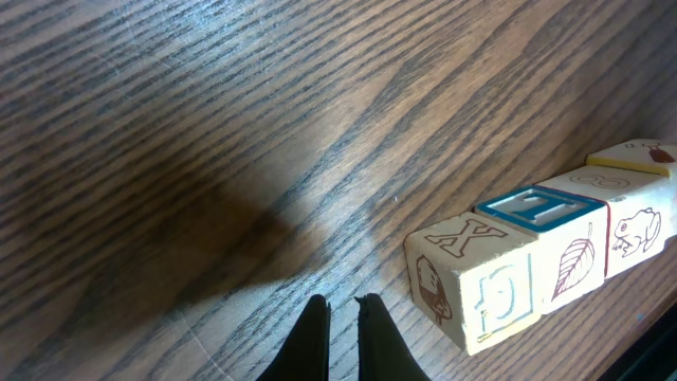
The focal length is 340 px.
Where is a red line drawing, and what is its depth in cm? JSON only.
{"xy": [431, 289], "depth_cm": 11.1}
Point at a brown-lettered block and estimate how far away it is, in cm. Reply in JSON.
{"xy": [471, 254], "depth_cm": 10.1}
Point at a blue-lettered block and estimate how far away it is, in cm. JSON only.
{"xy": [563, 217], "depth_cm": 10.7}
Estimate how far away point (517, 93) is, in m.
0.12
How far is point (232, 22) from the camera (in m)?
0.09
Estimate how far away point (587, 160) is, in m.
0.14
